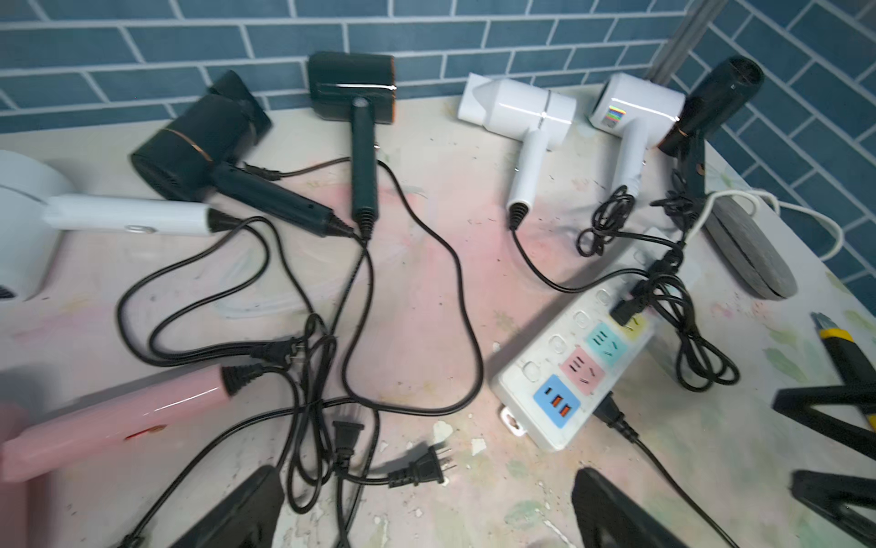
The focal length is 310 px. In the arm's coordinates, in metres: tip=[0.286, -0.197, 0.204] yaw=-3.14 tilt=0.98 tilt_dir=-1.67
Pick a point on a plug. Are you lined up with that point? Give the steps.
Plug: at (427, 469)
Where the gripper would land if lowered straight down: (394, 471)
Offset right in the image ~ 0.027 m
Offset up in the image ~ 0.001 m
Image right, in the arm's axes = (cos(yaw), sin(yaw)) = (cos(-3.14), sin(-3.14)) = (-1.000, -0.002)
Image up, in the arm's axes = (-sin(yaw), cos(yaw)) = (0.002, -1.000)
Move = offset right * image right + offset up * image up = 0.027 * (-1.000, -0.002) + 0.001 * (0.002, -1.000) = (-0.027, -0.001) m
Goal = tip + move = (0.286, -0.197) + (-0.027, -0.001) = (0.259, -0.198) m
Length of the move = sqrt((-0.027)**2 + (-0.001)**2) = 0.027 m
Lined up (within 0.02 m)? 0.027 >= 0.02, so no
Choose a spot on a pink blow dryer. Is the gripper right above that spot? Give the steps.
Pink blow dryer: at (156, 406)
Where the gripper would land if lowered straight down: (394, 471)
Offset right in the image ~ -0.182 m
Offset up in the image ~ 0.040 m
Image right, in the arm's axes = (cos(yaw), sin(yaw)) = (cos(-3.14), sin(-3.14)) = (-1.000, -0.002)
Image up, in the arm's axes = (-sin(yaw), cos(yaw)) = (0.002, -1.000)
Move = offset right * image right + offset up * image up = -0.182 * (-1.000, -0.002) + 0.040 * (0.002, -1.000) = (0.182, -0.040) m
Goal = tip + move = (0.286, -0.197) + (0.182, -0.040) = (0.468, -0.237) m
Length of the move = sqrt(0.182**2 + (-0.040)**2) = 0.186 m
Lined up (within 0.02 m)? 0.186 >= 0.02, so no
